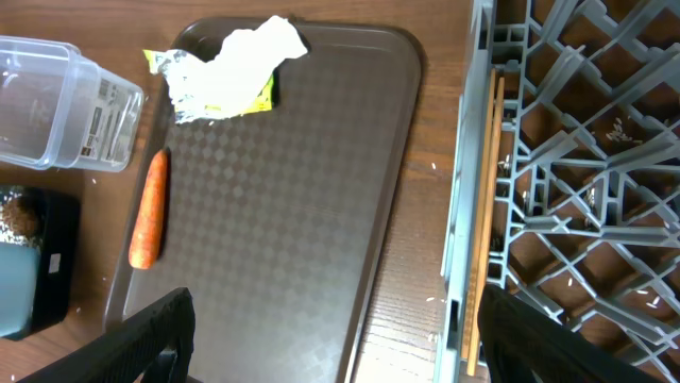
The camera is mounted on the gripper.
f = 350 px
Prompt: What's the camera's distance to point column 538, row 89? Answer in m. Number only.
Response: 0.28

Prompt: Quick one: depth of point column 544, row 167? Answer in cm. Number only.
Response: 28

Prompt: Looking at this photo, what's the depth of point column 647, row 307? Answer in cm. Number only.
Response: 26

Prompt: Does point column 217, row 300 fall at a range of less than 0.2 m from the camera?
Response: no

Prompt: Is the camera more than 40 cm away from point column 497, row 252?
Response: no

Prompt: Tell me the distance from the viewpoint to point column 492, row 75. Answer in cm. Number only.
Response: 29

